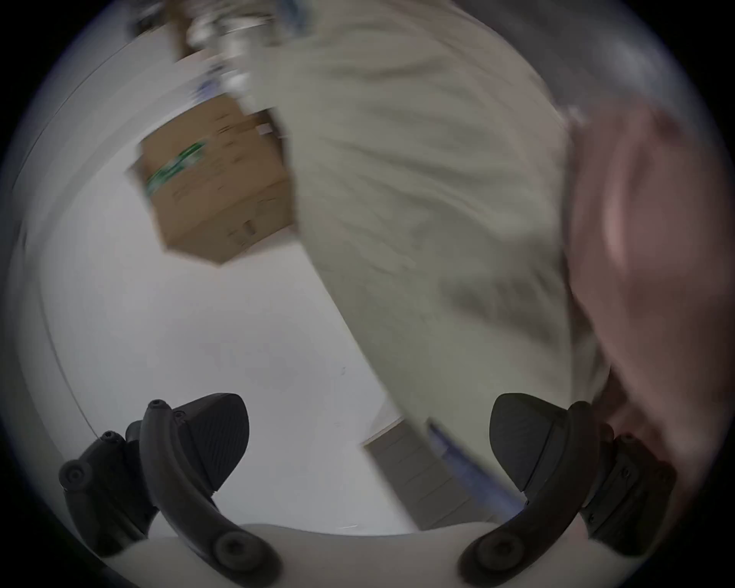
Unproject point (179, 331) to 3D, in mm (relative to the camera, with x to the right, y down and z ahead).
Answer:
(-1121, 221, 967)

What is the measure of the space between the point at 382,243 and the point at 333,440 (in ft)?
4.826

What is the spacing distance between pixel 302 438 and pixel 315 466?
0.983 ft

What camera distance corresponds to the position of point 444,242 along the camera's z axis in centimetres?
22.9

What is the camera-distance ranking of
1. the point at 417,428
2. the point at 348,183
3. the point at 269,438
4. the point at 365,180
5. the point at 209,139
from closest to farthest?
the point at 365,180 < the point at 348,183 < the point at 209,139 < the point at 417,428 < the point at 269,438

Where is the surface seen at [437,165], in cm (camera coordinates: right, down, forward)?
(6.4, -11.8, 17.0)

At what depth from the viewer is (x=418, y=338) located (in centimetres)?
43.4

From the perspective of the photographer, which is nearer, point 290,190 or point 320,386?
point 290,190

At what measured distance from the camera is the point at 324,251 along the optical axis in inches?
27.62

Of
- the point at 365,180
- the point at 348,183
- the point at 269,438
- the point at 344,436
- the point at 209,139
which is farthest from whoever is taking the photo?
the point at 344,436

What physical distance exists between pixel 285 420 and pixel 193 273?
1.066 m

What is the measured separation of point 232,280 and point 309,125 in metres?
1.070

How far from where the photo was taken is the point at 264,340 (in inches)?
45.43

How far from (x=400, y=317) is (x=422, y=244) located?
223 millimetres

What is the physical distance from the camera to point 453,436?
56.8 centimetres

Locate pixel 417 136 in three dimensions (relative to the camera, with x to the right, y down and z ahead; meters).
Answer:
(0.046, -0.144, 0.162)

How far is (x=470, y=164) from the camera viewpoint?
14.4cm

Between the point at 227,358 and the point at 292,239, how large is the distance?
808 mm

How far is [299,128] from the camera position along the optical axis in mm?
319

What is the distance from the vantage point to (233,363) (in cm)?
108.8

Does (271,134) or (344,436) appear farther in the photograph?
(344,436)

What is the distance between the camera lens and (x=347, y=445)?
51.98 inches
